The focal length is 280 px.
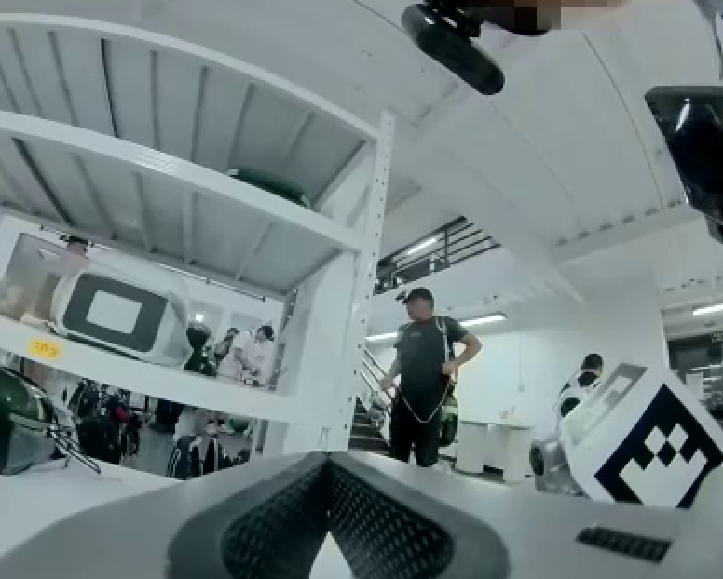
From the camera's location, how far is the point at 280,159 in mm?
990

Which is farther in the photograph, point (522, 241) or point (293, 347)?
point (522, 241)

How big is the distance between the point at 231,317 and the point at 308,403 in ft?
16.31

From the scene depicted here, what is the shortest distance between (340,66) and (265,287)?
1450 mm

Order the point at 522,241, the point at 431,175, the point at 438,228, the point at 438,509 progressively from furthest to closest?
1. the point at 438,228
2. the point at 522,241
3. the point at 431,175
4. the point at 438,509

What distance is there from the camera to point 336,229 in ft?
2.18

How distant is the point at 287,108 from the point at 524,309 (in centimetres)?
414.8

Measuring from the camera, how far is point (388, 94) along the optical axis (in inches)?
65.17

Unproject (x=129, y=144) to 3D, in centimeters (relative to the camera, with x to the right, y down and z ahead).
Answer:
(-46.8, -32.0, 44.1)

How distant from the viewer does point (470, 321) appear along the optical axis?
170.63 inches

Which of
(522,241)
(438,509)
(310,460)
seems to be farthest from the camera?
(522,241)

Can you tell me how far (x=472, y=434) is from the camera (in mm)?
3562

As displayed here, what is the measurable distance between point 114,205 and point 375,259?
2.571 ft

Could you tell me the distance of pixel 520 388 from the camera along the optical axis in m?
3.52

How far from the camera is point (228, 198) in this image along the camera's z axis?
54.3 centimetres

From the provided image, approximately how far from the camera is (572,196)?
6.940 feet

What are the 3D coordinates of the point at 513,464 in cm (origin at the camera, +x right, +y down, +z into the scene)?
(198.4, 214.3, 298.8)

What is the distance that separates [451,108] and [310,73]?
872mm

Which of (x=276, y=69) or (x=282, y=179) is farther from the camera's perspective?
(x=276, y=69)

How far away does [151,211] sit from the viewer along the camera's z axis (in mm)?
668

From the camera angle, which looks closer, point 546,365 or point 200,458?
point 200,458

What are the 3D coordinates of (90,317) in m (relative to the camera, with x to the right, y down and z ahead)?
(-0.598, 0.048, 0.454)

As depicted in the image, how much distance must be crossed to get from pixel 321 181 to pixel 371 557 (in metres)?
1.15
